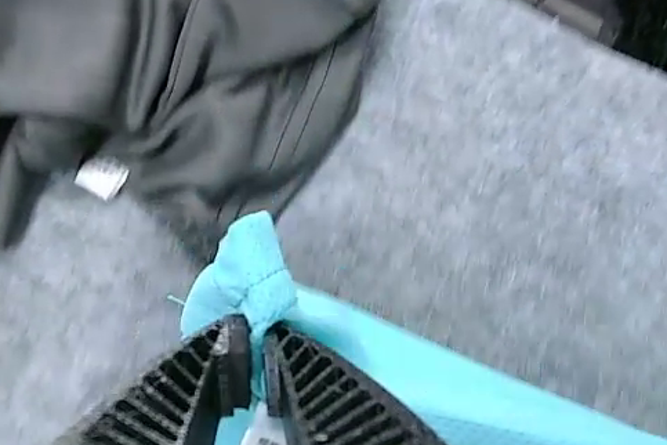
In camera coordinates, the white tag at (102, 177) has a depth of 21 cm.
